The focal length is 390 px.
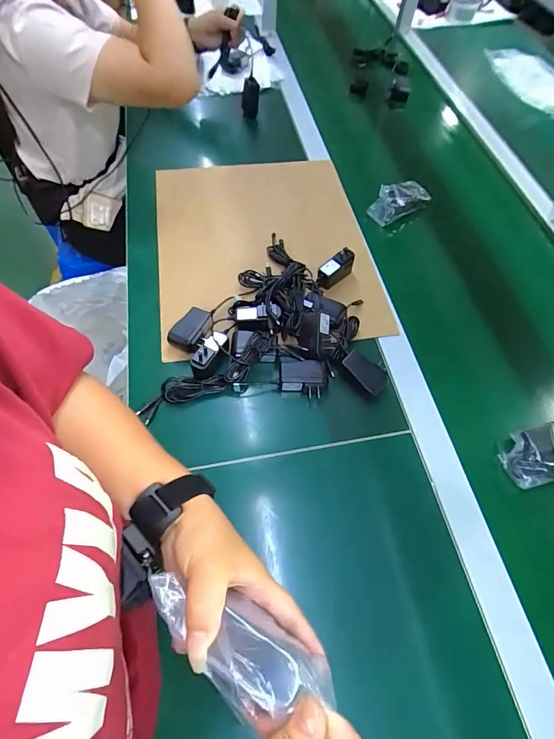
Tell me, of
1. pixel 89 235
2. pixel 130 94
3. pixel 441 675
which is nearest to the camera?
pixel 441 675

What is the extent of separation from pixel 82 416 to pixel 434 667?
531 millimetres

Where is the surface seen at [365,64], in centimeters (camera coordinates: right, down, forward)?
(23.8, -82.3, 105.9)

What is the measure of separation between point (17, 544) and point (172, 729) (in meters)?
0.403

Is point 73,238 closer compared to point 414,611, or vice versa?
point 414,611

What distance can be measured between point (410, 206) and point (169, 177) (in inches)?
19.84

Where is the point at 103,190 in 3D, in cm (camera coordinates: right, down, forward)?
(-41.3, -42.5, 93.3)

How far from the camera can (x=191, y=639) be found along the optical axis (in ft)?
0.754

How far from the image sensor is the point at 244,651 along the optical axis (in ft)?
0.747

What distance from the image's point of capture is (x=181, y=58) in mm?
740

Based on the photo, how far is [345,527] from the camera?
549 millimetres

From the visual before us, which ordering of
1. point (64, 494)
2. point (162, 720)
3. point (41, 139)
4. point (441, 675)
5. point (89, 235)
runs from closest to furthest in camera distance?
point (64, 494) < point (162, 720) < point (441, 675) < point (41, 139) < point (89, 235)

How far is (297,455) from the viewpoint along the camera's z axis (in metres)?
0.549

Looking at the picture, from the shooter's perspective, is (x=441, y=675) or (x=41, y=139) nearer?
(x=441, y=675)

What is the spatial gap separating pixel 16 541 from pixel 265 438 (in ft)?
1.288

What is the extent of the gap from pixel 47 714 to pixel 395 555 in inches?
18.43

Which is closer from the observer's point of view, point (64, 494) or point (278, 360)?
point (64, 494)

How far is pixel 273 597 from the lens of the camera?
274 mm

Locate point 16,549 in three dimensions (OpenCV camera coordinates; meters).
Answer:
(-0.118, 0.082, 0.178)

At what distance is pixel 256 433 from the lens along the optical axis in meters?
0.564

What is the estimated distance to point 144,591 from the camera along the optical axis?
28.6 cm

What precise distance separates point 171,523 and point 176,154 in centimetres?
105.1

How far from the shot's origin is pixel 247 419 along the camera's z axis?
575mm
